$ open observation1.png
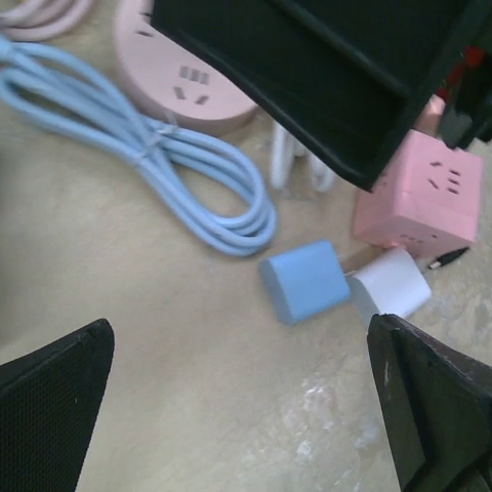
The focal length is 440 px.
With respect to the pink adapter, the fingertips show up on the left side of the frame.
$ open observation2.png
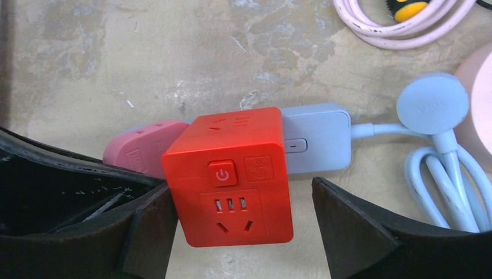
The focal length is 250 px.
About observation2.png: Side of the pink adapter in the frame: right.
